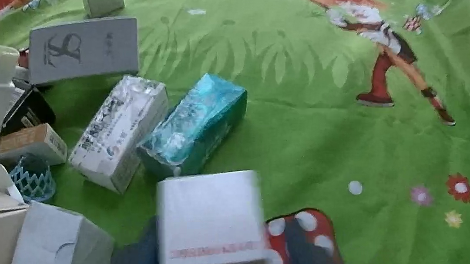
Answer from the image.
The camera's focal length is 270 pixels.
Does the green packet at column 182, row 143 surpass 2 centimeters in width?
yes
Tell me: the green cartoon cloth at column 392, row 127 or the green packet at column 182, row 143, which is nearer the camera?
the green packet
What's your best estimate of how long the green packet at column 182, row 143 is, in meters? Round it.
0.07 meters
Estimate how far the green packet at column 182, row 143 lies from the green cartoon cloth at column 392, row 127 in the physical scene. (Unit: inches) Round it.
6 inches
